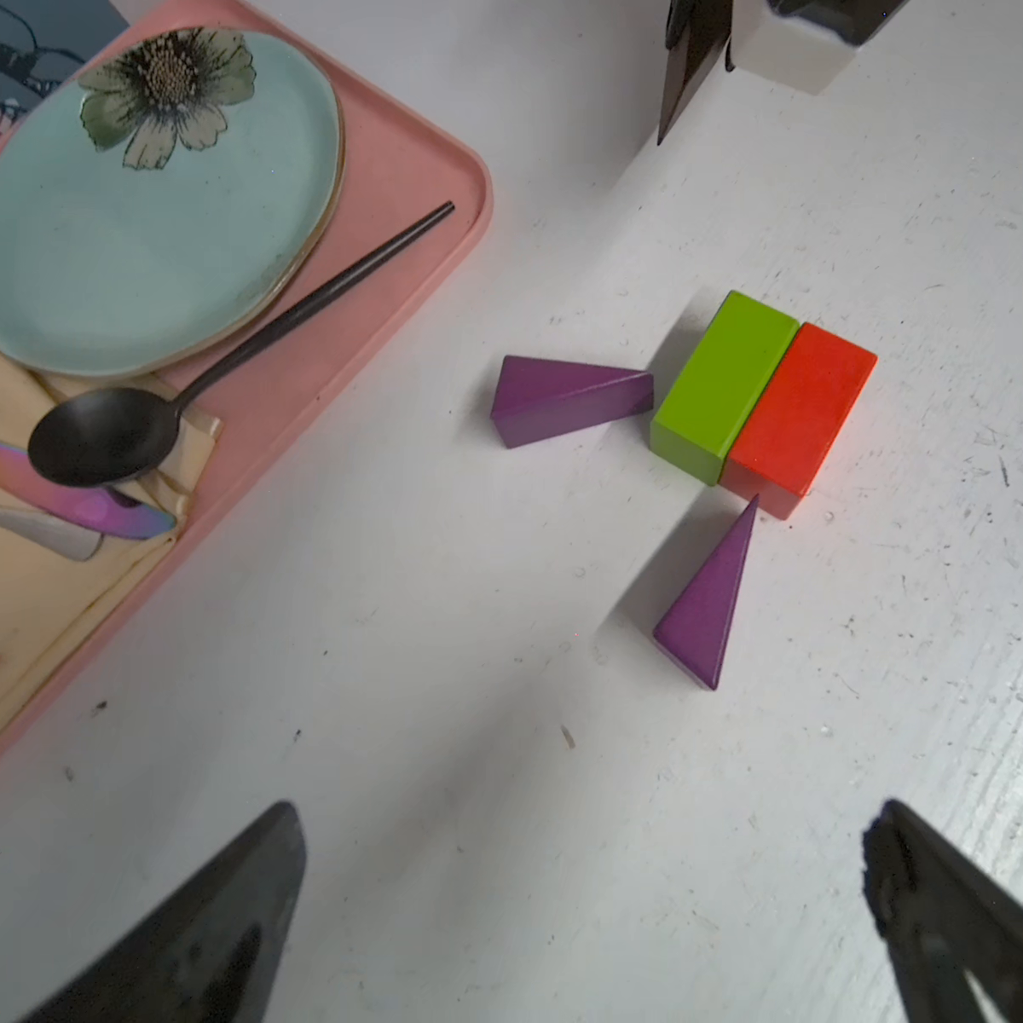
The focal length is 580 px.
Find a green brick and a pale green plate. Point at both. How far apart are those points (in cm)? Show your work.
Green brick: pixel (713, 395), depth ≈ 21.0 cm
Pale green plate: pixel (122, 264), depth ≈ 28.8 cm
Offset in the image plane ≈ 28.8 cm
Depth offset = 28.8 - 21.0 = 7.8 cm
Distance = sqrt(offset in the image plane^2 + depth offset^2) = sqrt(28.8^2 + 7.8^2) = 29.8 cm
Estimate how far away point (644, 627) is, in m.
0.218
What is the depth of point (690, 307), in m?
0.255
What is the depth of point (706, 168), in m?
0.277
